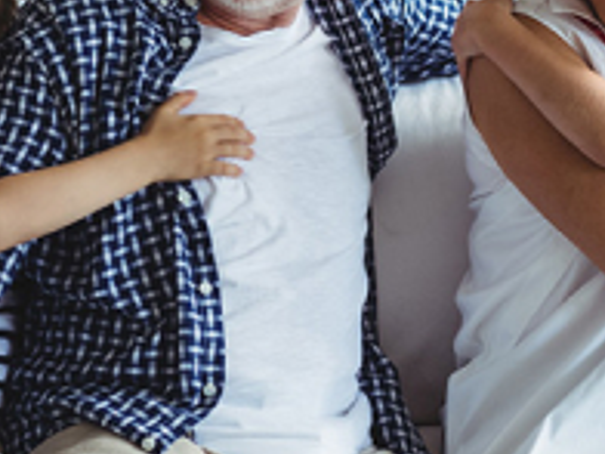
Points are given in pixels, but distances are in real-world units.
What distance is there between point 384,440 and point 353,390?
0.06m

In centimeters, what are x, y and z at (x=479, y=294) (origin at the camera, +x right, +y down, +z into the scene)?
(17, 6, 161)

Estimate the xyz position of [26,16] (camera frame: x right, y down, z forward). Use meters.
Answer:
(-0.25, -0.19, 1.55)

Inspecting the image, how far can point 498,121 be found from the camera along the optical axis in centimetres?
148

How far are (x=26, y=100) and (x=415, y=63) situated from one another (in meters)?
0.45

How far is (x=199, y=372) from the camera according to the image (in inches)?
59.1

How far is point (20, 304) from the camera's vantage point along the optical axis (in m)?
1.57

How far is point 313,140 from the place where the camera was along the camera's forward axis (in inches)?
63.6

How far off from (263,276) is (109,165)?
0.63ft

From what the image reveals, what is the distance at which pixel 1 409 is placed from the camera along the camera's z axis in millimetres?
1541

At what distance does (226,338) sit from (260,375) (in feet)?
0.15

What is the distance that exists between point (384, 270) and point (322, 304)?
160mm

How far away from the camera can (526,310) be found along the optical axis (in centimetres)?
155

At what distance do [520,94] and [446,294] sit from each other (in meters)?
0.33

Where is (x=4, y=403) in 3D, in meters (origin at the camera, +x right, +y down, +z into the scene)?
(-0.27, 0.16, 1.55)

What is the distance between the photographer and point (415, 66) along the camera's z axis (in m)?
1.76

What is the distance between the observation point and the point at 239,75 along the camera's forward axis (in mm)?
1619

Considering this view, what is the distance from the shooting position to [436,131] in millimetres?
1747
